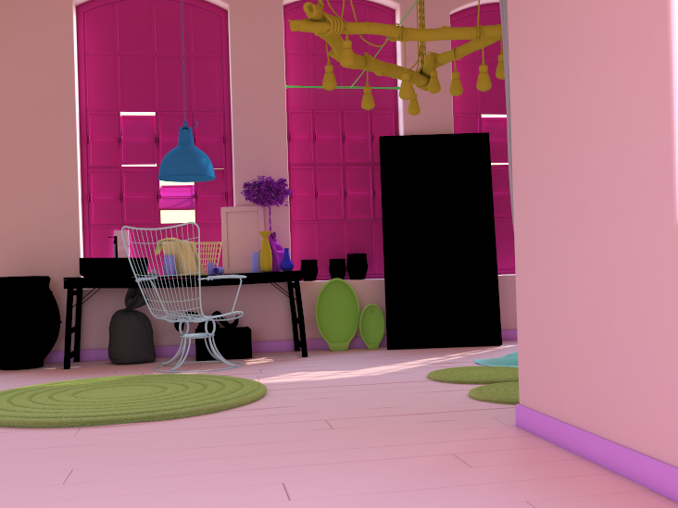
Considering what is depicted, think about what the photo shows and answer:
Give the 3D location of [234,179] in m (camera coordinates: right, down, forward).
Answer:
(-1.05, -0.76, 8.33)

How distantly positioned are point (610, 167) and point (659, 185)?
0.35 metres

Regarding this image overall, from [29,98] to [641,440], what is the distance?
22.5 ft

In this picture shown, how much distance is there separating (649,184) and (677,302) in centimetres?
43

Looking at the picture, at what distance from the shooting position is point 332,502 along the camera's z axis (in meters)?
2.83

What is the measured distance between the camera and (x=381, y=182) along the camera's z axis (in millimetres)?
8480

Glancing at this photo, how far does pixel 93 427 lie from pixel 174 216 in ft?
26.7

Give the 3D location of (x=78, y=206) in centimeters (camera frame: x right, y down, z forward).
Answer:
(-254, -46, 807)

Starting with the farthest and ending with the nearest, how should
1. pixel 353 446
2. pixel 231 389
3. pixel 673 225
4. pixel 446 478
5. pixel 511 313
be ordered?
pixel 511 313 → pixel 231 389 → pixel 353 446 → pixel 446 478 → pixel 673 225

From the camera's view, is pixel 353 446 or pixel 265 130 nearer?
pixel 353 446

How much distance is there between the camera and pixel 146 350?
25.0 ft

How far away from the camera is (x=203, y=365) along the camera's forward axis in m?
7.26

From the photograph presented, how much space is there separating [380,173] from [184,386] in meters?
3.93

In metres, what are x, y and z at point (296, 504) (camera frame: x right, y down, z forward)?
(-0.15, 0.87, 2.82)

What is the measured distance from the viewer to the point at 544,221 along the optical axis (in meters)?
3.71

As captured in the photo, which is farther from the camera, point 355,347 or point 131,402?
point 355,347

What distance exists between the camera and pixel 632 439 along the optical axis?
298cm

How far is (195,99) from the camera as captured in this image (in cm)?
850

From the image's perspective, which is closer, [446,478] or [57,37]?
[446,478]

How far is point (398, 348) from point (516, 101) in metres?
4.48

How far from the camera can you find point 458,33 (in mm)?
5583

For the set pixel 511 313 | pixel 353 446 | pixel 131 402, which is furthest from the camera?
pixel 511 313

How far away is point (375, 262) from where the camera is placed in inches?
345
